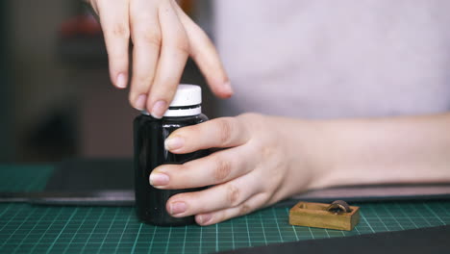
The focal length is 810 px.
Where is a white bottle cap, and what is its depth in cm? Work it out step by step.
Pixel: (185, 102)
Edges: (143, 114), (201, 92)
Apparent span = √((201 − 143)² + (114 − 92)²) = 62 px
Physical span ≈ 4.5 cm
Depth = focal length × physical span / apparent span = 810 × 4.5 / 62 = 58.8 cm
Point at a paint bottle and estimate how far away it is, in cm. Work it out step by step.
Pixel: (161, 156)
Edges: (147, 222), (180, 85)
Apparent span = √((180 − 147)² + (222 − 85)²) = 141 px
Physical span ≈ 10.5 cm
Depth = focal length × physical span / apparent span = 810 × 10.5 / 141 = 60.3 cm
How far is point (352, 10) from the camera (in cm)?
88.7
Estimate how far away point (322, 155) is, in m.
0.717
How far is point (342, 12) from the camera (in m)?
0.890
